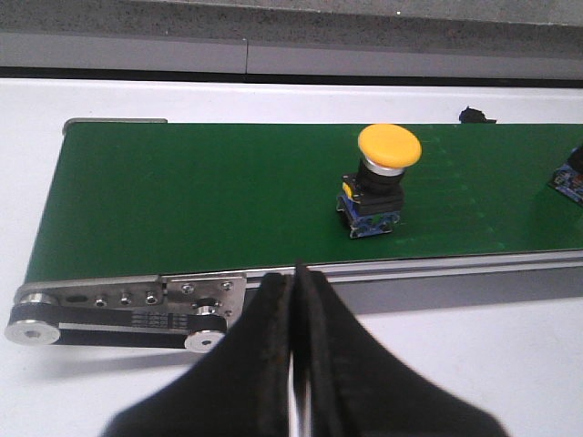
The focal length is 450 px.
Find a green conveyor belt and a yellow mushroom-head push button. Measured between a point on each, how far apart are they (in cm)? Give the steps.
Green conveyor belt: pixel (148, 199), depth ≈ 31.4 cm
Yellow mushroom-head push button: pixel (371, 199), depth ≈ 28.8 cm
Offset across the image ≈ 15.1 cm
Depth offset = 31.4 − 28.8 = 2.6 cm
Distance = √(offset across the image² + depth offset²) = √(15.1² + 2.6²) = 15.3 cm
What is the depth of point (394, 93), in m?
0.576
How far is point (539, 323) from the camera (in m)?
0.363
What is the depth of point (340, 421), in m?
0.063
